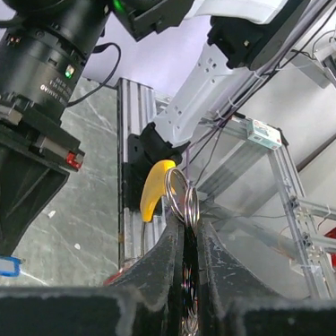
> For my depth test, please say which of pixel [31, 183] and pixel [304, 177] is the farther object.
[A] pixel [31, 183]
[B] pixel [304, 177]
[B] pixel [304, 177]
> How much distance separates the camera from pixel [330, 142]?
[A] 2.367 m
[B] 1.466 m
[B] 1.466 m
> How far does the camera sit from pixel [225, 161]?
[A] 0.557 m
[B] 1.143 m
[B] 1.143 m
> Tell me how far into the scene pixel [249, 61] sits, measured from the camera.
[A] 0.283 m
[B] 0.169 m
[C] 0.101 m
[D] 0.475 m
[D] 0.475 m
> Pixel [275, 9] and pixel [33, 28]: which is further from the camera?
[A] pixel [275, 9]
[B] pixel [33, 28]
[A] pixel [275, 9]
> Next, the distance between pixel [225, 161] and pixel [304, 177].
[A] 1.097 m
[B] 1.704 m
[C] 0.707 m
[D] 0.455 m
[C] 0.707 m
